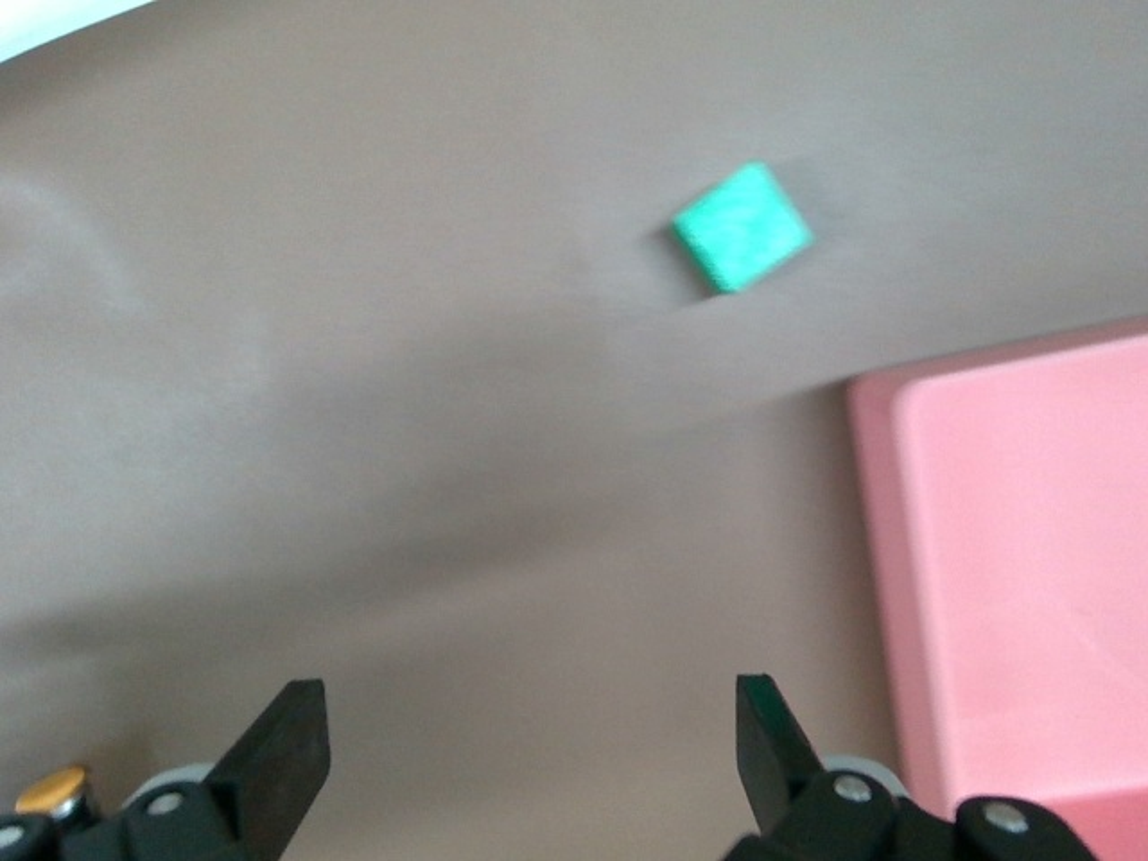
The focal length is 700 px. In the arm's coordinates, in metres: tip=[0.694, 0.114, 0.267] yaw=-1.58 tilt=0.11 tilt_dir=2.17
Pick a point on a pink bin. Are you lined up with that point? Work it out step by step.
Pink bin: at (1001, 456)
Going straight down, the gripper lands at: (595, 452)
Gap right in the image ≈ 0.244 m
Gap up in the image ≈ -0.001 m
Image right, in the arm's axes = (cos(yaw), sin(yaw)) = (cos(-1.58), sin(-1.58)) = (-0.009, -1.000)
Image up, in the arm's axes = (-sin(yaw), cos(yaw)) = (1.000, -0.009)
Move = gap right × image right + gap up × image up = 0.244 × (-0.009, -1.000) + (-0.001) × (1.000, -0.009) = (-0.003, -0.244) m
New position = tip + move = (0.694, 0.114) + (-0.003, -0.244) = (0.691, -0.130) m
Length of the move = √((-0.003)² + (-0.244)²) = 0.244 m
Lined up (within 0.02 m)? 0.244 ≥ 0.02, so no
